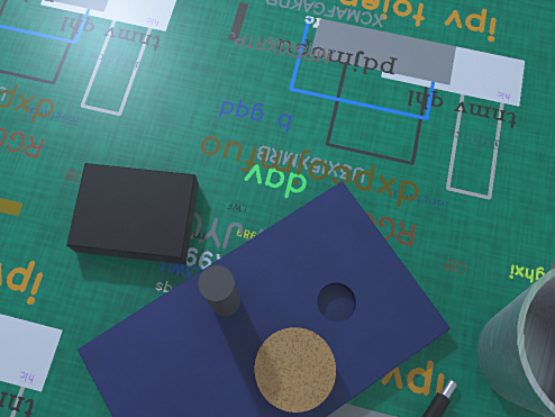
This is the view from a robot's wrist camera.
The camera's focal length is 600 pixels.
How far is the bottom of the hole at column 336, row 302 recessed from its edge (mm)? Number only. 9
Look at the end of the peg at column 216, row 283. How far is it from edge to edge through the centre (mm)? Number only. 18
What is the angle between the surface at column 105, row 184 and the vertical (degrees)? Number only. 90
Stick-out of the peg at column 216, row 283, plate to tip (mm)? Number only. 67
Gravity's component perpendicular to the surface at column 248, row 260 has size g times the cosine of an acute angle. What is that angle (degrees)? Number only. 0
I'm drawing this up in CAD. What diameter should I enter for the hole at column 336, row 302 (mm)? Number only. 24
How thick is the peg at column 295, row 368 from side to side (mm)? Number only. 45
